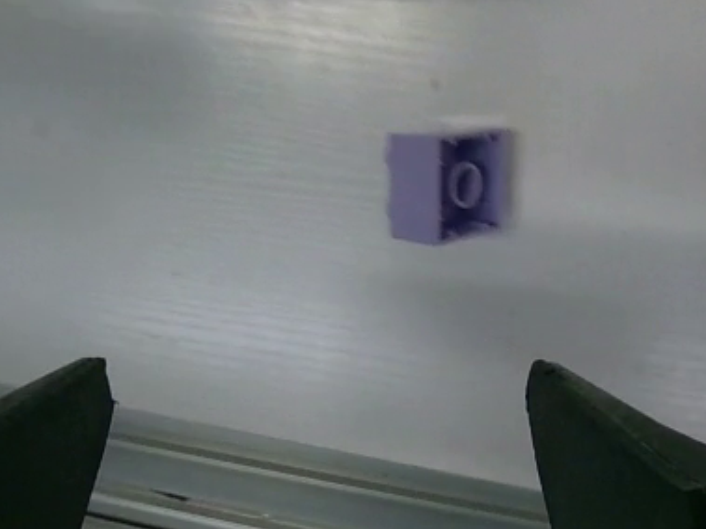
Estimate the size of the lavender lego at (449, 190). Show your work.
Real span: about 3.1 cm
Endpoints: (449, 133), (449, 241)
Apparent span = 241 - 133 = 108 px
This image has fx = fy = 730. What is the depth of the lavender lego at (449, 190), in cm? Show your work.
Distance from the camera = focal length * real span / apparent span = 730 * 3.1 / 108 = 21.0 cm
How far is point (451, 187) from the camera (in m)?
0.211
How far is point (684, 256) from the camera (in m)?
0.228
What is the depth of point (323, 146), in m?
0.245
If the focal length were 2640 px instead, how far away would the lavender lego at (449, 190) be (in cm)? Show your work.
Distance from the camera = focal length * real span / apparent span = 2640 * 3.1 / 108 = 75.8 cm
